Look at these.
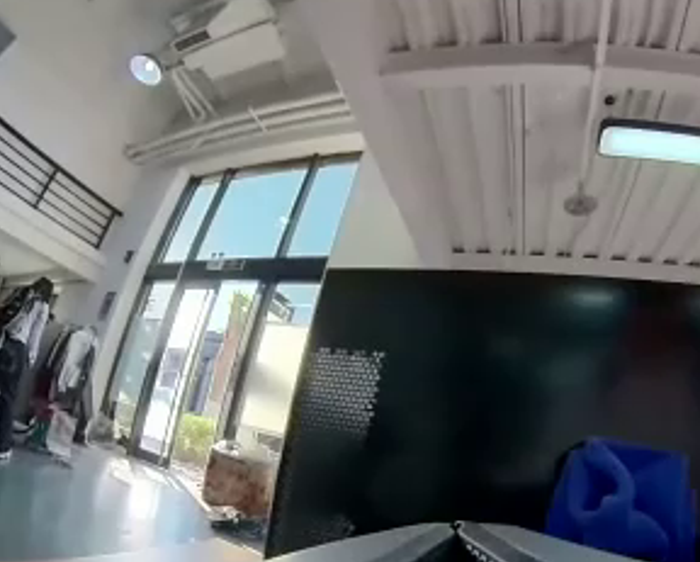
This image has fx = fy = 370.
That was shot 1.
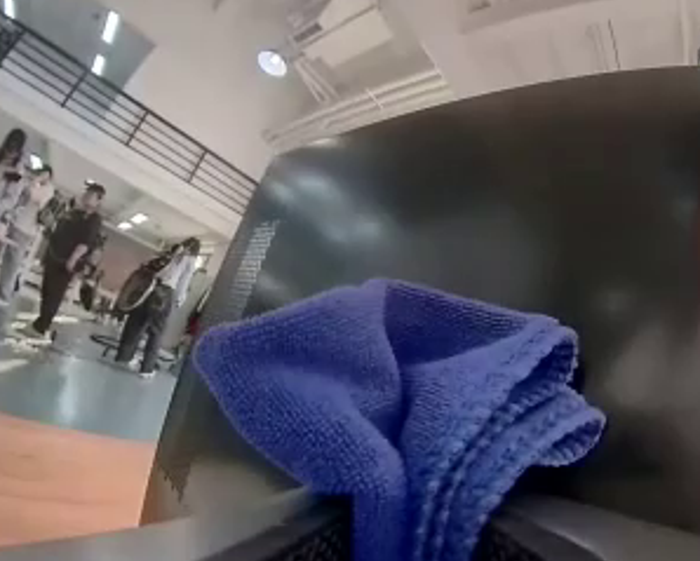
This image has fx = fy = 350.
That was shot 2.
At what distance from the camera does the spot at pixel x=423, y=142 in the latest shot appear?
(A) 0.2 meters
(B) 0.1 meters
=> A
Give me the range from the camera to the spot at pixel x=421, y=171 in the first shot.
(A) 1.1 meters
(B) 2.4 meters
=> B
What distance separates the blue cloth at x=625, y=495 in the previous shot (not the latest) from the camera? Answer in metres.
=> 0.1 meters
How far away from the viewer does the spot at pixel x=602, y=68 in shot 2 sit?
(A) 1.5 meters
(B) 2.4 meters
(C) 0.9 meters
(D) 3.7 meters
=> A
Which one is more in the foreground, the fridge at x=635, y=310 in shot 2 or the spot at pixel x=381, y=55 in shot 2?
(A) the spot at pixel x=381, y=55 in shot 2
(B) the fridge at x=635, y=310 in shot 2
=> B
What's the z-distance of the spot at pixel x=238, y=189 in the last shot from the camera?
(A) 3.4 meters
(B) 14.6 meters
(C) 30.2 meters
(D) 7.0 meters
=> D
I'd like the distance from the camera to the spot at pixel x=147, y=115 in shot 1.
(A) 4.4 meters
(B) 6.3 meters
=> B
